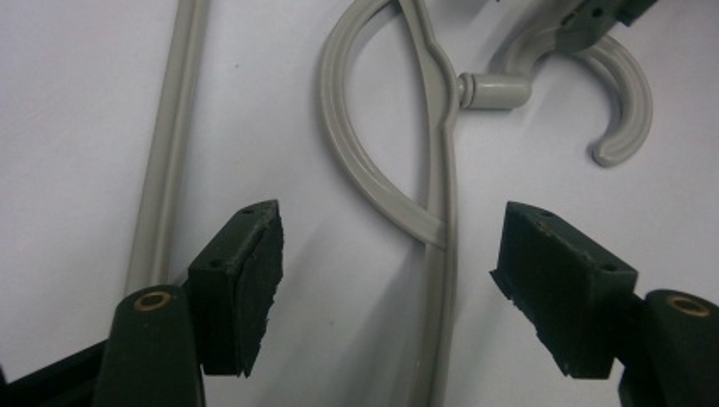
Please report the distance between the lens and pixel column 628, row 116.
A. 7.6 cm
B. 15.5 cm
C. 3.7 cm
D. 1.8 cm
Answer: B
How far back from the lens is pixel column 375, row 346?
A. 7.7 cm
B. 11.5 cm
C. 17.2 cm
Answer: B
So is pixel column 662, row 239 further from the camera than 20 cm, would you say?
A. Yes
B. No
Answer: B
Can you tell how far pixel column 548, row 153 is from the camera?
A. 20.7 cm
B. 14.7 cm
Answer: B
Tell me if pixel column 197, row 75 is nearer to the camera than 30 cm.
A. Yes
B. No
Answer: A
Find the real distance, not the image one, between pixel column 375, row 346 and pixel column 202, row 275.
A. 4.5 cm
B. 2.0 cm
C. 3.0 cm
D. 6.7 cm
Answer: D
